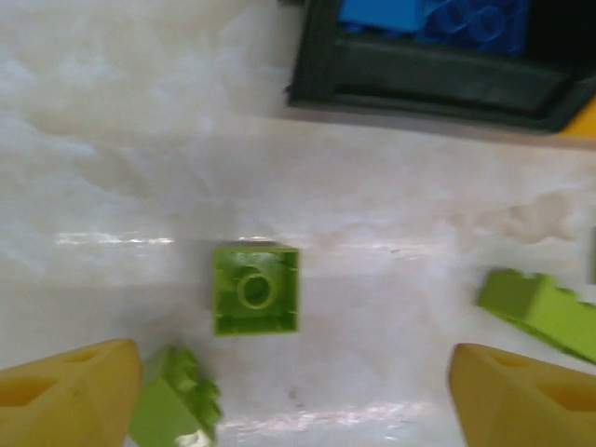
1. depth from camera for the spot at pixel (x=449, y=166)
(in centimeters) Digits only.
17.8
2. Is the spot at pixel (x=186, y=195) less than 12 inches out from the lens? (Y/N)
Y
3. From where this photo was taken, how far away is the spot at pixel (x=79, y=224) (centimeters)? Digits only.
14.1
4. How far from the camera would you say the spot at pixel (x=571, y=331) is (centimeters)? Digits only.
15.8
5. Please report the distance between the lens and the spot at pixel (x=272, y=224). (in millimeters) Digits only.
158
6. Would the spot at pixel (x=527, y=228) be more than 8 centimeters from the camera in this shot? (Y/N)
Y
